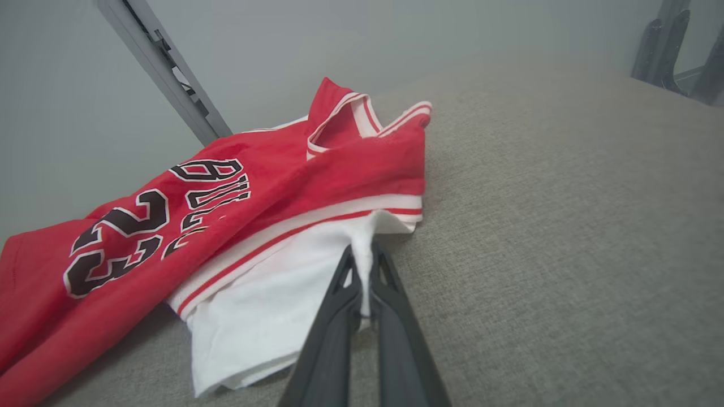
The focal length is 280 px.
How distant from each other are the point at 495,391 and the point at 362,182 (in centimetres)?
11.1

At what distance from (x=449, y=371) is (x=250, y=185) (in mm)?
207

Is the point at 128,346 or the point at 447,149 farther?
the point at 447,149

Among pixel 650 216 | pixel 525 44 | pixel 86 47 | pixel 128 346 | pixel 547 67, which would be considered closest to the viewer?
pixel 650 216

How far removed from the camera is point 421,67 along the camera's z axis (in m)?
0.582

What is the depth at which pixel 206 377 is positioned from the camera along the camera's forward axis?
0.396 ft

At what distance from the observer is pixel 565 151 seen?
7.12 inches

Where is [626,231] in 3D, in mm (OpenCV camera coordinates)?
(131, 2, 133)

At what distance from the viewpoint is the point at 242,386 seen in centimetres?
12.3

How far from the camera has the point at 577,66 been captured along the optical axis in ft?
0.869

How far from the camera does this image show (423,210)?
17.3cm

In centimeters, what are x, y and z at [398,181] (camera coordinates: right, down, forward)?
(2.1, -2.5, 15.6)

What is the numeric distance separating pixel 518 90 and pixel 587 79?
0.060 metres

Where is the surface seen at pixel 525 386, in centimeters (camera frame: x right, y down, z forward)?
(6.1, 5.9, 10.2)

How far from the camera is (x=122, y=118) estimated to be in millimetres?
553

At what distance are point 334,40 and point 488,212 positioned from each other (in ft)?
1.712

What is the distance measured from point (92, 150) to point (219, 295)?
698 millimetres

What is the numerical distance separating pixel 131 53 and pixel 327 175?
0.592 metres

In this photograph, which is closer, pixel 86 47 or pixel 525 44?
pixel 86 47

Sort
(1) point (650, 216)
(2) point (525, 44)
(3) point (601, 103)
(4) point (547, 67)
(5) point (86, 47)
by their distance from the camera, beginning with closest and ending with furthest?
(1) point (650, 216) → (3) point (601, 103) → (4) point (547, 67) → (5) point (86, 47) → (2) point (525, 44)

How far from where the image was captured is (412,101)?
29.2 centimetres

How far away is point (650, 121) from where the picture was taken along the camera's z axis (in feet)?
0.605
